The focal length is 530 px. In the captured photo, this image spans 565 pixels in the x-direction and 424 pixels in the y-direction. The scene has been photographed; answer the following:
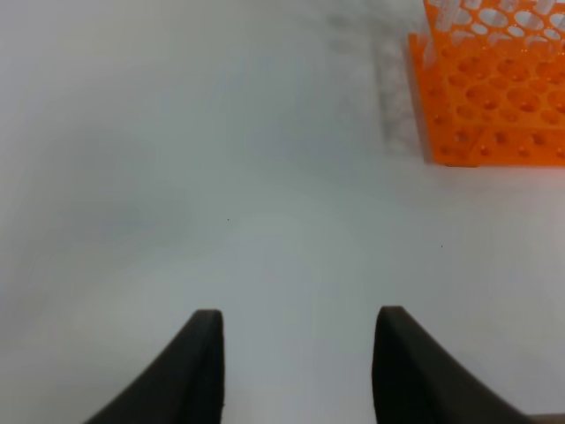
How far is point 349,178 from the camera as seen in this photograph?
0.480m

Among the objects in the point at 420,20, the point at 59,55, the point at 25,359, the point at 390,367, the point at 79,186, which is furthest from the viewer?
the point at 420,20

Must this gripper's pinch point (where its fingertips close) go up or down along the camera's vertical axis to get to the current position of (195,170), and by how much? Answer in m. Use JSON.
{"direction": "up", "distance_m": 0.069}

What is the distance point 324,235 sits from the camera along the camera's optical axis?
444 mm

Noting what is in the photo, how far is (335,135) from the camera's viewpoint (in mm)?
506

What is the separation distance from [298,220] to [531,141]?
0.229 m

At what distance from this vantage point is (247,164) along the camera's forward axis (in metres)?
0.475

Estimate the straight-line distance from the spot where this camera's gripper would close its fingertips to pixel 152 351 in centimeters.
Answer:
27.7

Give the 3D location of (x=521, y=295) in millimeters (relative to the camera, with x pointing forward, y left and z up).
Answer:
(436, -189, -65)

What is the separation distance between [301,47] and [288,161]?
0.508ft

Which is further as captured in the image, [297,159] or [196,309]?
[297,159]

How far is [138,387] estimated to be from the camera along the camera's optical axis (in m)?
0.087

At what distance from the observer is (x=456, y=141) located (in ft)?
1.580

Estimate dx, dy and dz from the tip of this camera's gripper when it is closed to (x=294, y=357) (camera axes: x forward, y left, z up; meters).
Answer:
(0.261, -0.002, -0.072)

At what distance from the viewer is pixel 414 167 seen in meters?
0.496

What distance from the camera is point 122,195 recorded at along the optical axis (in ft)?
1.449

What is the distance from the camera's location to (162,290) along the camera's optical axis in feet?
1.314

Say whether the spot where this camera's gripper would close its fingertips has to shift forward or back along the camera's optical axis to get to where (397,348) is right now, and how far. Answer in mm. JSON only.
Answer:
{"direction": "back", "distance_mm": 21}

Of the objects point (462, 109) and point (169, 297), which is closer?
point (169, 297)

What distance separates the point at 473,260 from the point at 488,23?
24.8cm

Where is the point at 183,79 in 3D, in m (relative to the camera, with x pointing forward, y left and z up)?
(0.522, 0.101, 0.131)

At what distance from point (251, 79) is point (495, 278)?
0.959ft

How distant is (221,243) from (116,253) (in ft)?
0.263

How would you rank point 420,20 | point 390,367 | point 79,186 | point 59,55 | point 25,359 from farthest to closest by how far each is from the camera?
point 420,20 > point 59,55 > point 79,186 > point 25,359 > point 390,367

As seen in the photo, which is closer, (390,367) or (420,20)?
(390,367)

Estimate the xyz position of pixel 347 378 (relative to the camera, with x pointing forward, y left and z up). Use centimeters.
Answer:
(38.1, -4.3, -11.6)

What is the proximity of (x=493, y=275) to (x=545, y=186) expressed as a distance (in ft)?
0.389
